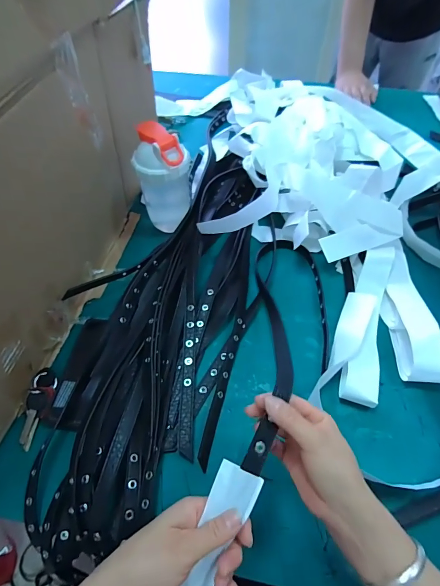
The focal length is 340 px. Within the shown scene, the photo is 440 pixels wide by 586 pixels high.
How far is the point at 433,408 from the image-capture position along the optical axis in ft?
1.531

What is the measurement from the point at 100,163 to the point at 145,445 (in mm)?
431

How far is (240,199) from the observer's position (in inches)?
27.94

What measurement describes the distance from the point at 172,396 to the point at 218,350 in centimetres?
10.0

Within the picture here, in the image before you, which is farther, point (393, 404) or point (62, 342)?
point (62, 342)

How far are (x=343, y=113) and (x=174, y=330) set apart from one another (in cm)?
58.7

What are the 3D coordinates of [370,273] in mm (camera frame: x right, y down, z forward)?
(261, -33, 583)

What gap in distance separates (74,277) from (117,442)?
26.4 cm

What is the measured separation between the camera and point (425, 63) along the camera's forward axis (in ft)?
4.006

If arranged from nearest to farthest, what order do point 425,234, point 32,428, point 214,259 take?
point 32,428 < point 214,259 < point 425,234

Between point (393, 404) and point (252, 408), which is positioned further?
point (393, 404)

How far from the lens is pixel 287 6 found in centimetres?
145.7

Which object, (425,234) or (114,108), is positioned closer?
(114,108)

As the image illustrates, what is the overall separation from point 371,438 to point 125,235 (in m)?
0.548

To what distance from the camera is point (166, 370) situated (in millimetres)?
495

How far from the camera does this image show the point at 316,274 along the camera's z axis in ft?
1.955

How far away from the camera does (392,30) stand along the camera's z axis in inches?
44.30

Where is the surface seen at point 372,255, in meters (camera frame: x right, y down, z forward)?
(0.268, -0.066, 0.591)

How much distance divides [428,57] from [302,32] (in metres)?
0.583

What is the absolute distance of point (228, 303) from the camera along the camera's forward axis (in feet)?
1.823

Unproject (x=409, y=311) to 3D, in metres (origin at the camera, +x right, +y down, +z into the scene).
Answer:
(0.290, 0.028, 0.516)

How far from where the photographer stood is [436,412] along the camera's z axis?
46.3 centimetres

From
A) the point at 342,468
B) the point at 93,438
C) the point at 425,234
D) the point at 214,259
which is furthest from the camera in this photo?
the point at 425,234
